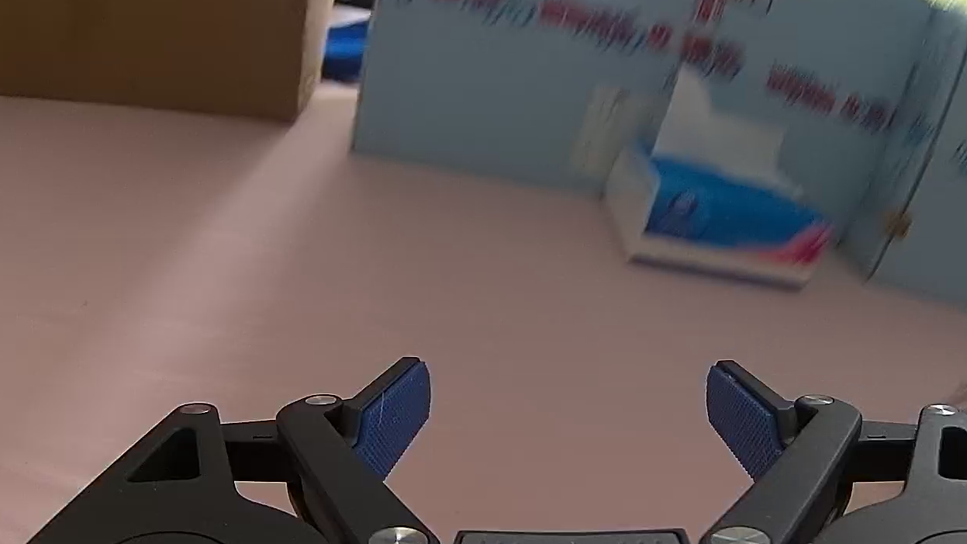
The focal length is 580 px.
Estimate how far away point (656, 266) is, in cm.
38.8
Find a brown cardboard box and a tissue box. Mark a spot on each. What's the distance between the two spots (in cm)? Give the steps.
Brown cardboard box: pixel (205, 12), depth ≈ 36.1 cm
Tissue box: pixel (675, 212), depth ≈ 36.9 cm
Offset in the image plane ≈ 38.5 cm
Depth offset = 36.9 - 36.1 = 0.8 cm
Total distance = √(offset in the image plane² + depth offset²) = √(38.5² + 0.8²) = 38.5 cm
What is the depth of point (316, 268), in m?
0.280
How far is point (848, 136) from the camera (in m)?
0.477
